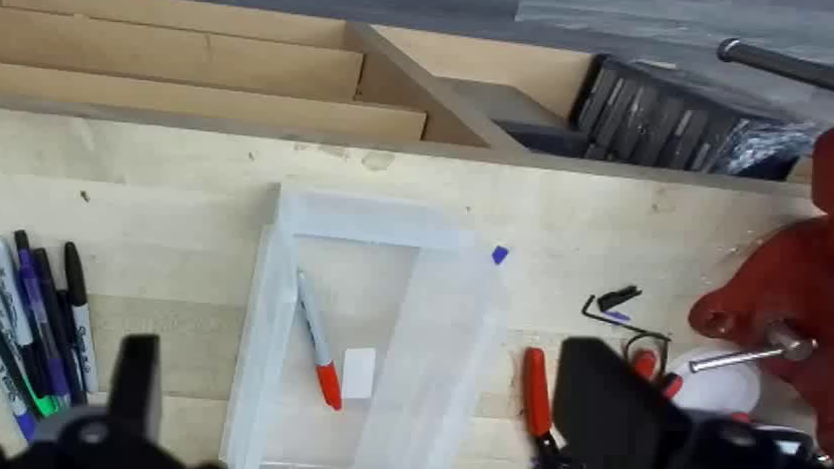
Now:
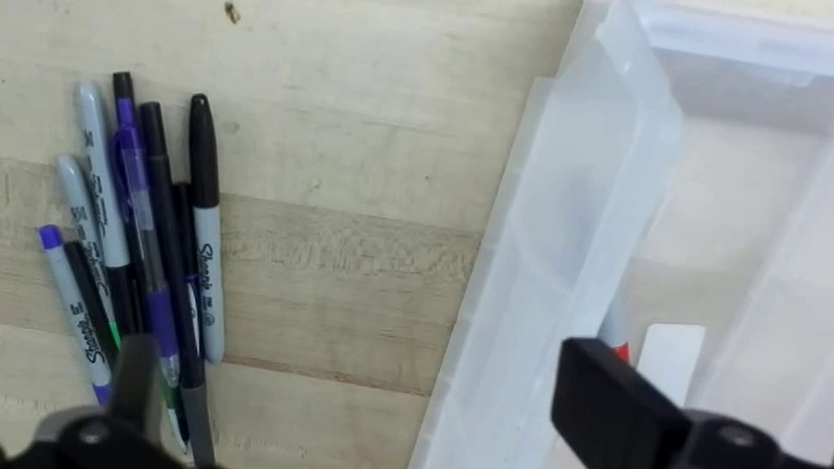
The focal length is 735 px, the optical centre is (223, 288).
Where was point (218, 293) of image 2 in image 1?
[91, 352]
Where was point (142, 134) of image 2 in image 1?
[36, 268]
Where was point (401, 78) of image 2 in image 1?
[188, 227]
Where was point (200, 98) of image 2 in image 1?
[70, 244]
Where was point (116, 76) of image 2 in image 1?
[16, 233]
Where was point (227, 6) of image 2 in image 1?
[81, 193]
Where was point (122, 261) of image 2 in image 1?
[28, 341]
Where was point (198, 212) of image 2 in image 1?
[75, 309]
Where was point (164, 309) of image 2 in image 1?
[58, 367]
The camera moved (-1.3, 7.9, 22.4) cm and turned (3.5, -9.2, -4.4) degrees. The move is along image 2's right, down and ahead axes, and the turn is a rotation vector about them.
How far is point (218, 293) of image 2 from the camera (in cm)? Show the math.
In image 1: (91, 352)
Lens distortion: small
Without the rotation = (91, 352) rotated by (-3.5, 9.2, 4.4) degrees = (204, 390)
Shift in y = 390 - 293 = 97 px
Pixels from centre = 390 - 288 = 102 px
Depth = (focal length * move down - pixels from centre * move ahead) / shift = (735 * 7.9 - 102 * 22.4) / 97 = (5806.5 - 2284.8) / 97 = 3521.7 / 97 = 36.3 cm
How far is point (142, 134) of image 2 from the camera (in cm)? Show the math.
In image 1: (36, 268)
Lens distortion: small
Without the rotation = (36, 268) rotated by (-3.5, 9.2, 4.4) degrees = (158, 303)
Shift in y = 303 - 134 = 169 px
Pixels from centre = 303 - 288 = 15 px
Depth = (focal length * move down - pixels from centre * move ahead) / shift = (735 * 7.9 - 15 * 22.4) / 169 = (5806.5 - 336) / 169 = 5470.5 / 169 = 32.4 cm
